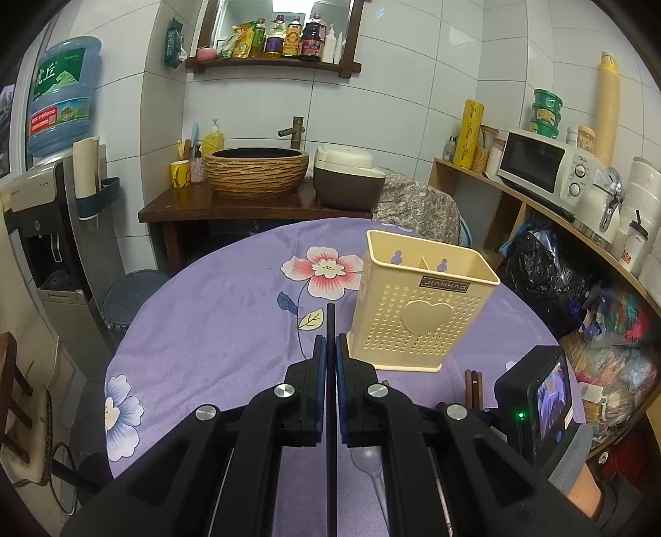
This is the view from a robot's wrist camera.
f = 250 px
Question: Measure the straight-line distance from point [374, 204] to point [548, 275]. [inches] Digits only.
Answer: 24.7

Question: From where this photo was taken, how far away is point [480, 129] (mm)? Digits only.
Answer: 921

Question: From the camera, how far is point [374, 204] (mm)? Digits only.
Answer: 804

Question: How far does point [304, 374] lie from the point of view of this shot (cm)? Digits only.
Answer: 8.6

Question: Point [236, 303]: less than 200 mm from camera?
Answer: No.

